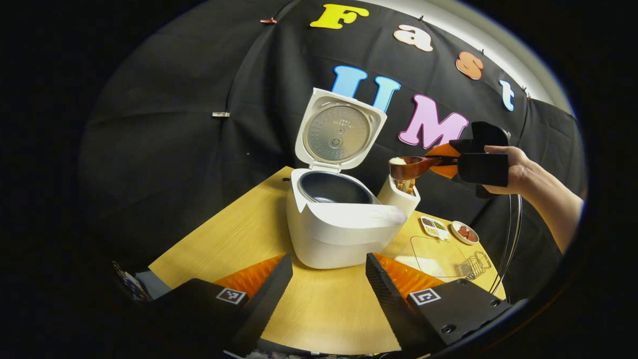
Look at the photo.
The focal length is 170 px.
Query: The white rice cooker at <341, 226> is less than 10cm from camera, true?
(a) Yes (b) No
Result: b
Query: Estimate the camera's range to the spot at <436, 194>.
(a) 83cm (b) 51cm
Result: a
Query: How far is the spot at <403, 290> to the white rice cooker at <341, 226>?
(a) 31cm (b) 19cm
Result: b
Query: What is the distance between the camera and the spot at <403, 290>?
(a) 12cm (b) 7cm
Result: b
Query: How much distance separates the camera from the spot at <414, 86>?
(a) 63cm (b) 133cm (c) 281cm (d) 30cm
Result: a
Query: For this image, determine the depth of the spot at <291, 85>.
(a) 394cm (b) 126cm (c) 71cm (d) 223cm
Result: c
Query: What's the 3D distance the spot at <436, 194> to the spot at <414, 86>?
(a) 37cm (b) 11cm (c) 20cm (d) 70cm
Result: d
